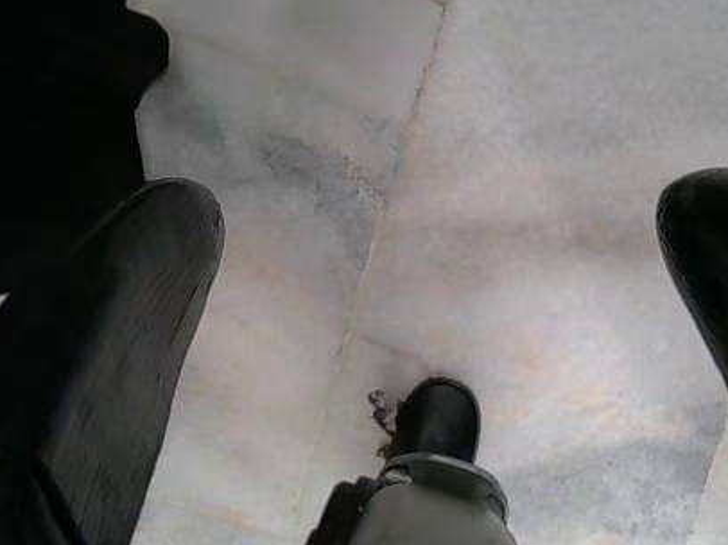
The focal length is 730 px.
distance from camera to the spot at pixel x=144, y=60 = 0.638 meters
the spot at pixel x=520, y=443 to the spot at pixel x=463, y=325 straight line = 0.111 meters
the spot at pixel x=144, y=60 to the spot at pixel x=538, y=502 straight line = 0.521 meters
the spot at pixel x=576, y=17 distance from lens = 0.601 meters
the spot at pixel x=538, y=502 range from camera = 0.630 meters
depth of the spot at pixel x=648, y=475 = 0.614 meters
